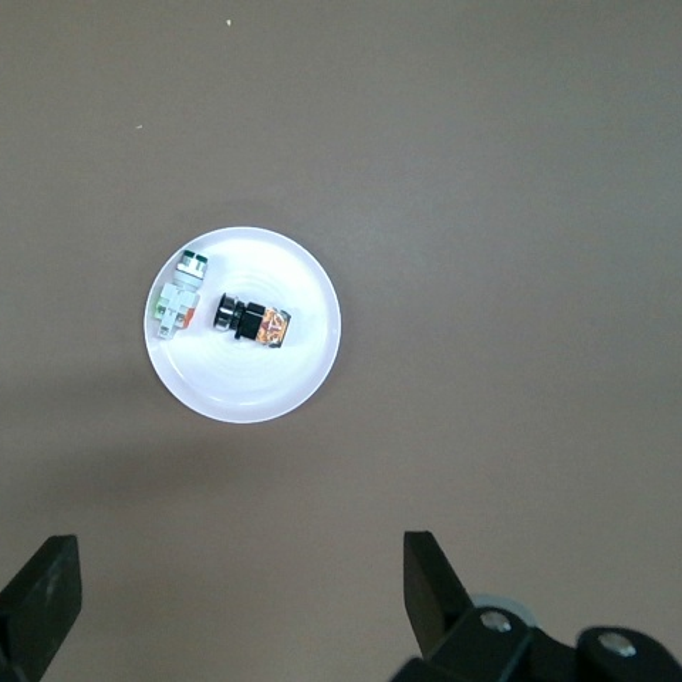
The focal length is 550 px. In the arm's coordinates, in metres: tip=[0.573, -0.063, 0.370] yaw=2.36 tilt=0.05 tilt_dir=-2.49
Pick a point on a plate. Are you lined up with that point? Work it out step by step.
Plate: pixel (232, 380)
Spot straight below the gripper: (260, 380)
Gap right in the image: about -0.026 m
Gap up in the image: about 0.001 m
Image right, in the arm's axes = (cos(yaw), sin(yaw)) = (cos(2.36), sin(2.36)) = (-0.710, 0.704)
Image up, in the arm's axes = (-sin(yaw), cos(yaw)) = (-0.704, -0.710)
Move = gap right * image right + gap up * image up = -0.026 * (-0.710, 0.704) + 0.001 * (-0.704, -0.710) = (0.018, -0.019) m
Target = tip + move = (0.573, -0.063) + (0.018, -0.019) = (0.591, -0.082) m
Length of the move = sqrt(0.018^2 + (-0.019)^2) = 0.026 m
Lined up (within 0.02 m)? 0.026 >= 0.02, so no
